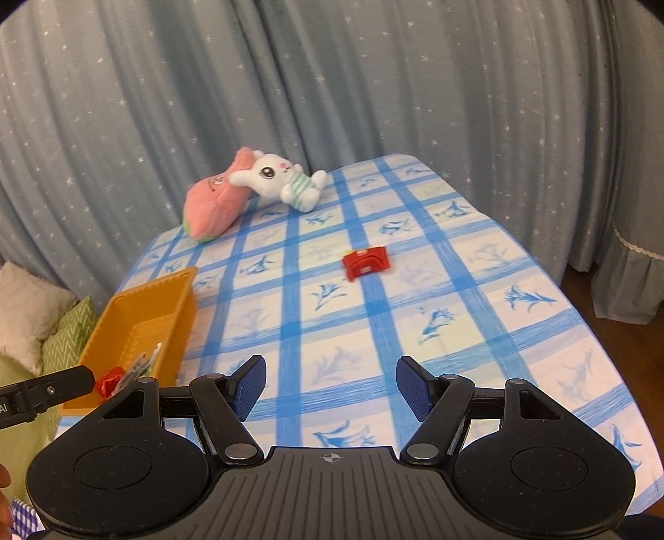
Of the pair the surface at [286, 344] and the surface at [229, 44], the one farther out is the surface at [229, 44].
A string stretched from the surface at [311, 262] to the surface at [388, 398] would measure 0.267 metres.
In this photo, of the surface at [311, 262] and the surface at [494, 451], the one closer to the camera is the surface at [494, 451].
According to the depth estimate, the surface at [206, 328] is 0.446 metres from the camera.
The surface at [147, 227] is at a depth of 0.891 metres.
